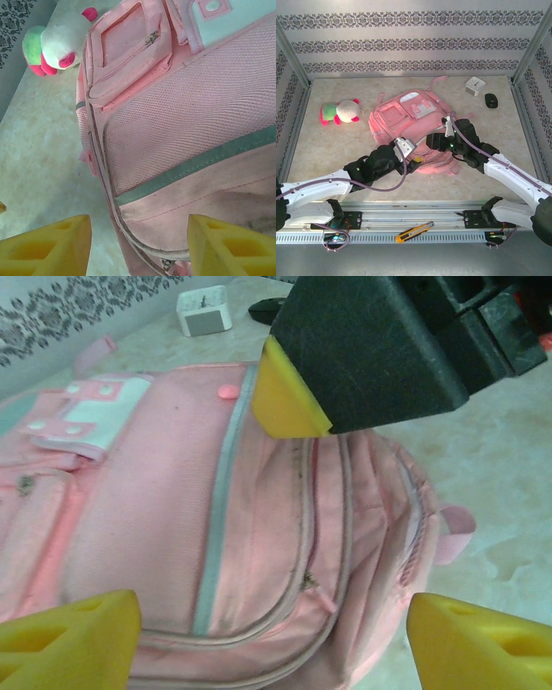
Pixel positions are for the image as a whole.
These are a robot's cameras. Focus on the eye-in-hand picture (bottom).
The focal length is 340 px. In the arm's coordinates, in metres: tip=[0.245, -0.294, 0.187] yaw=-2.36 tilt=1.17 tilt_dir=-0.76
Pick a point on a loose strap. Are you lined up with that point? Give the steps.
Loose strap: pixel (454, 534)
Spot straight below the gripper: (285, 678)
Error right in the picture ≈ 0.144 m
Error up in the picture ≈ 0.123 m
Picture right, in the arm's axes = (cos(yaw), sin(yaw)) = (cos(-2.36), sin(-2.36)) = (-0.710, -0.704)
Picture up, in the arm's axes = (-sin(yaw), cos(yaw)) = (0.704, -0.710)
Move = error right × picture right + error up × picture up = 0.144 × (-0.710, -0.704) + 0.123 × (0.704, -0.710) = (-0.016, -0.189) m
New position = tip + move = (0.245, -0.294) + (-0.016, -0.189) = (0.229, -0.483) m
Length of the move = √((-0.016)² + (-0.189)²) = 0.190 m
Lined up (within 0.02 m)? 0.190 ≥ 0.02, so no
